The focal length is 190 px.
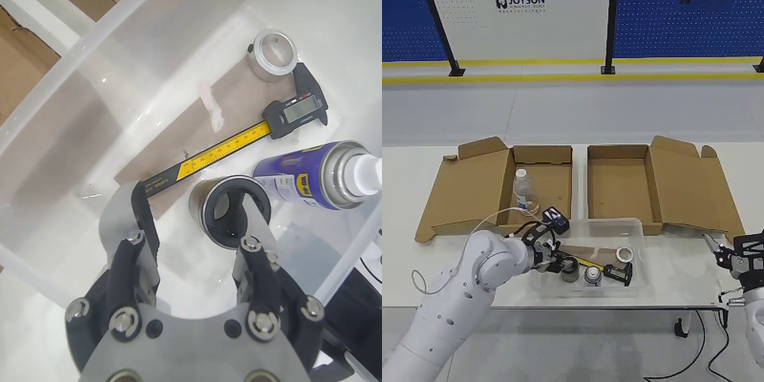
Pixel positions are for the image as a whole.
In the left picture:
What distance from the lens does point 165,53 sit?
0.527 feet

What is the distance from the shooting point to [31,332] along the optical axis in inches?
6.91

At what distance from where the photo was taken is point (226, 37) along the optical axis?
0.630 ft

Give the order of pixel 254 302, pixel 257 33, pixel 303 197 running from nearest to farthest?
pixel 254 302
pixel 303 197
pixel 257 33

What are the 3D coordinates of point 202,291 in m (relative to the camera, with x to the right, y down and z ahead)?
(0.013, 0.108, 0.196)

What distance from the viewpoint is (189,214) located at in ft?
0.63

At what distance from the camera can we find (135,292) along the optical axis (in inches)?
2.76

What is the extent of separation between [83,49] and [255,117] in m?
0.16

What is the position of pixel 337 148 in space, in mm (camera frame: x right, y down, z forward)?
(90, -26, 110)

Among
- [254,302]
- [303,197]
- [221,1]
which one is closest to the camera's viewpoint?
[254,302]

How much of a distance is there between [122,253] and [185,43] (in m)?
0.19

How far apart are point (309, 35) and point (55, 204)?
329mm

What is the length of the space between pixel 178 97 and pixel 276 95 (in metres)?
0.11

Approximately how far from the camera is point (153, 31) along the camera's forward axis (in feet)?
0.38

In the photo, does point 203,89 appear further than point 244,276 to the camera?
Yes

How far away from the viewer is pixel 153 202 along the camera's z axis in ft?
0.61

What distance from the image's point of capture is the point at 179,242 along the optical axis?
0.19 metres

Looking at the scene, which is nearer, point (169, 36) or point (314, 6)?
point (169, 36)

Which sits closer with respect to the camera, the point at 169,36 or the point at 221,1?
the point at 169,36

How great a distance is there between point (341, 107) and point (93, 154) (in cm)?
27.8

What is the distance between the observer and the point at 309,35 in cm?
20.5

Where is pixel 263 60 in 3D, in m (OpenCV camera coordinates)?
(0.072, -0.129, 0.182)
